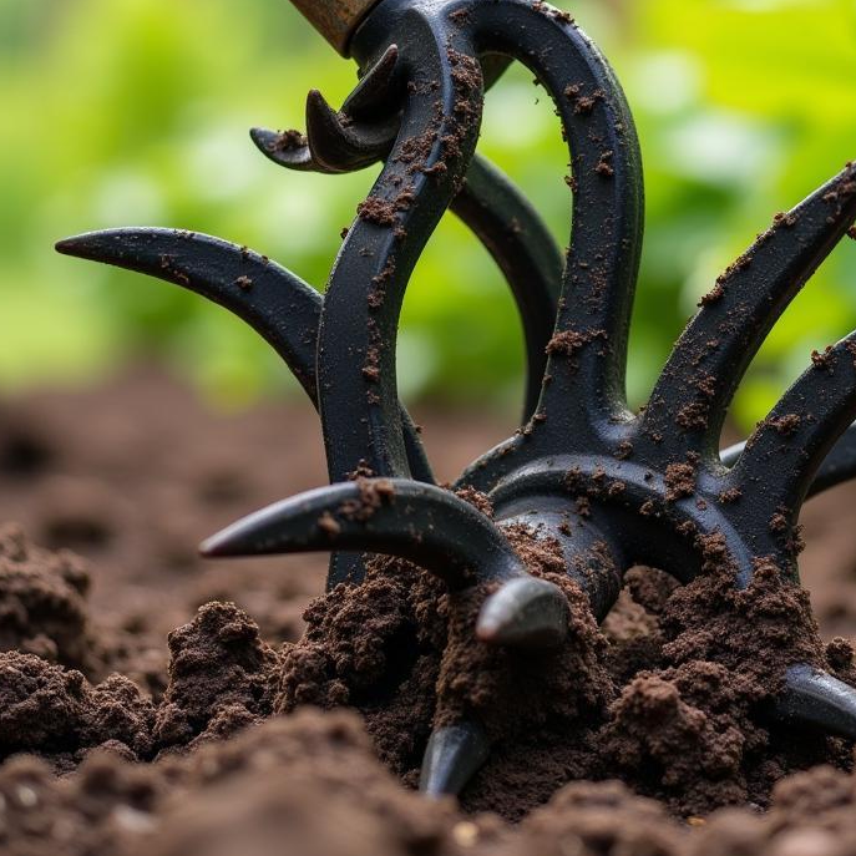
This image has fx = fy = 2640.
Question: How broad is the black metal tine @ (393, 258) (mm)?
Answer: approximately 17 millimeters

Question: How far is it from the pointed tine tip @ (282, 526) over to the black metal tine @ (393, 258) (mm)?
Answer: approximately 93 millimeters

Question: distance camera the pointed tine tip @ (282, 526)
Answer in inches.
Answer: approximately 22.1 inches

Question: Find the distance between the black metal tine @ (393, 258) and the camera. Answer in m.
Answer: approximately 0.631 meters

